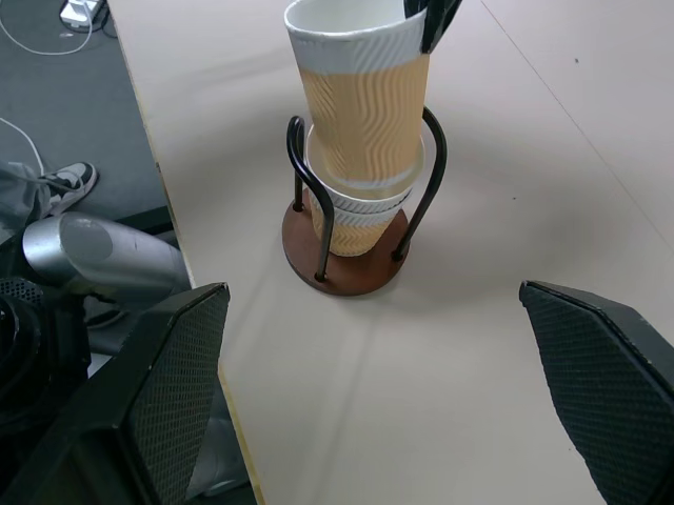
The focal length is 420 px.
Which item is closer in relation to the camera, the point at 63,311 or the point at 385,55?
the point at 385,55

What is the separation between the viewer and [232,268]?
332 millimetres

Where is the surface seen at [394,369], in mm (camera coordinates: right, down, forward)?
(47, 89, 312)

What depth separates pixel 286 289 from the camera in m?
0.33

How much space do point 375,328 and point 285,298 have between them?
0.07 meters

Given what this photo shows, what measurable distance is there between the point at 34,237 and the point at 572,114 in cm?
57.4

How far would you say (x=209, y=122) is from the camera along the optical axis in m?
0.39

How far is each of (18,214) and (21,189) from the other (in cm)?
6.2

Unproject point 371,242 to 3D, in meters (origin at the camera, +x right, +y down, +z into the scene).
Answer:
(0.030, -0.007, 0.317)

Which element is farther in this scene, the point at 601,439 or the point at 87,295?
the point at 87,295

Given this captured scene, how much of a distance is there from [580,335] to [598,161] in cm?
40.1

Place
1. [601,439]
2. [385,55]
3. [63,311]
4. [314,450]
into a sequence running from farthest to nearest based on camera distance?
[63,311] → [314,450] → [385,55] → [601,439]

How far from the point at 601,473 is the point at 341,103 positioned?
0.17 metres

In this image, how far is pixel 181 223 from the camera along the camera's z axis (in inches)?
13.55

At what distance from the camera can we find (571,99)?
43.3 centimetres

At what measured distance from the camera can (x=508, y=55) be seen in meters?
0.45

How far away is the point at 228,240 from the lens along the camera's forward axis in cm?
34.1

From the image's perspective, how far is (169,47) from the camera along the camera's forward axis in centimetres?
41.9

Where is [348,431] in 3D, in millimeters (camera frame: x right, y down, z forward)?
(12, 128, 293)

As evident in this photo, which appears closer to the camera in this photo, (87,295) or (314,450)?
(314,450)

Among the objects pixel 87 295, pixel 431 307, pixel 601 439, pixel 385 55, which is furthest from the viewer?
pixel 87 295

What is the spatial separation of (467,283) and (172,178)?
26.8cm

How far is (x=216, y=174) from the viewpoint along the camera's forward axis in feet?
1.20
